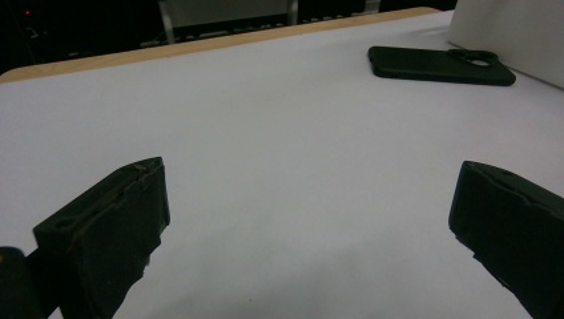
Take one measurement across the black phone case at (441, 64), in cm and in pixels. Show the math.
Physical size ≈ 16.6 cm
Edges: (369, 59), (509, 69)
Size in pixels = sqrt((509 - 369)^2 + (69 - 59)^2) = 140 px
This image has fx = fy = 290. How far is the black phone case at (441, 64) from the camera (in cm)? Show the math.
Distance = focal length * physical size / size in pixels = 290 * 16.6 / 140 = 34.4 cm
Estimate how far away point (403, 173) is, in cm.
22.3
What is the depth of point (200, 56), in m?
0.38
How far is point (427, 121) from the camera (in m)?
0.28
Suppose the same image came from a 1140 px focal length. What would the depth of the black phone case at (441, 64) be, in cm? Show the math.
Distance = focal length * physical size / size in pixels = 1140 * 16.6 / 140 = 135.2 cm
